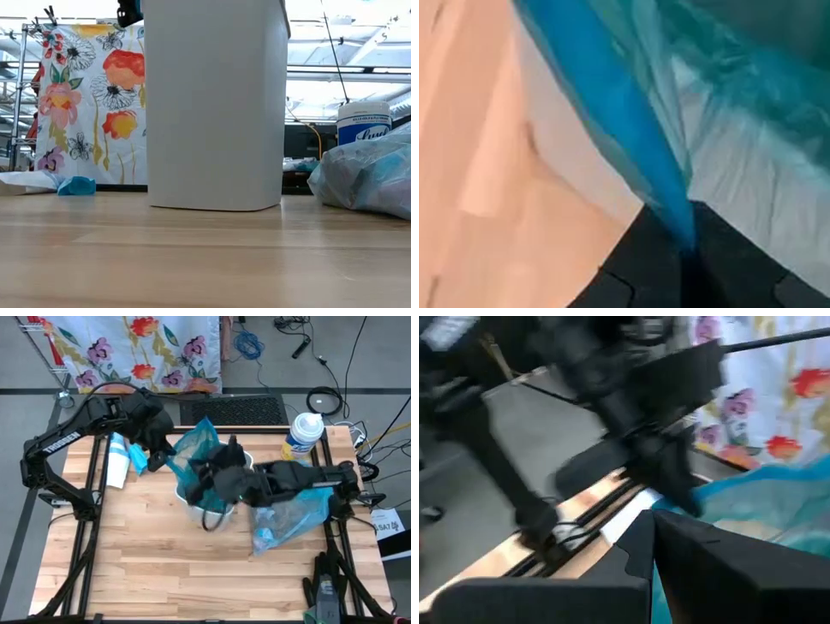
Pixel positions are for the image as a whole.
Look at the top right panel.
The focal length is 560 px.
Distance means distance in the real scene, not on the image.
Going straight from the spot at pixel <634, 274> to the spot at pixel <485, 219> covers 35 cm.
Judging by eye, the spot at pixel <495, 212> is 41 cm from the camera.
From the lens, the spot at pixel <731, 279> is about 7 cm away.
